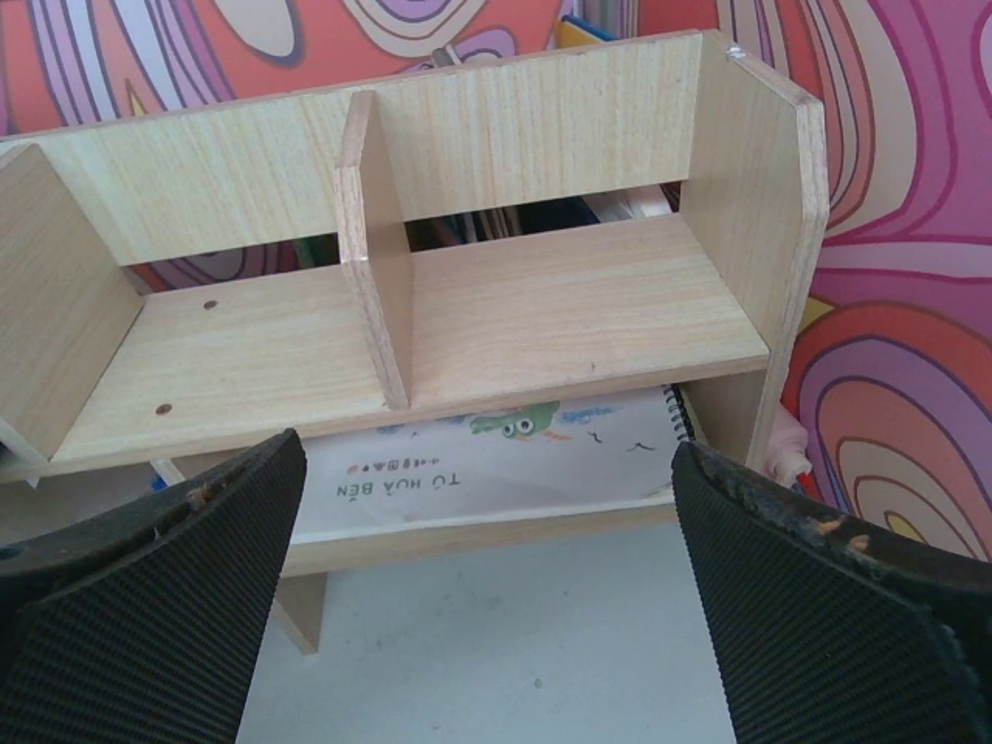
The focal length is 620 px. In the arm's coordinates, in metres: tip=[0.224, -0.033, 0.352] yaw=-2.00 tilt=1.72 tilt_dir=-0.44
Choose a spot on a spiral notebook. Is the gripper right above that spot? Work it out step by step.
Spiral notebook: at (552, 458)
Where the gripper would land: (525, 636)
Error right in the picture ≈ 0.013 m
Error up in the picture ≈ 0.171 m
Picture right, in the arm's axes = (cos(yaw), sin(yaw)) = (cos(-2.00), sin(-2.00)) = (-0.416, -0.909)
Picture up, in the arm's axes = (-sin(yaw), cos(yaw)) = (0.909, -0.416)
Move = error right × picture right + error up × picture up = 0.013 × (-0.416, -0.909) + 0.171 × (0.909, -0.416) = (0.150, -0.083) m
New position = tip + move = (0.224, -0.033) + (0.150, -0.083) = (0.374, -0.116) m
Length of the move = √(0.150² + (-0.083)²) = 0.171 m
Lined up (within 0.02 m)? 0.171 ≥ 0.02, so no
